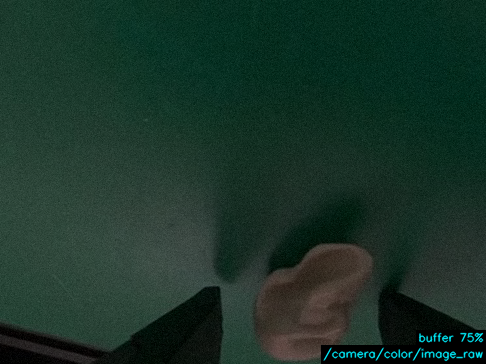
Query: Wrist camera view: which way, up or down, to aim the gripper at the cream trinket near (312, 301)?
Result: up
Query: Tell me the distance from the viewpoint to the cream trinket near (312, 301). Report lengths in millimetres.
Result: 91mm
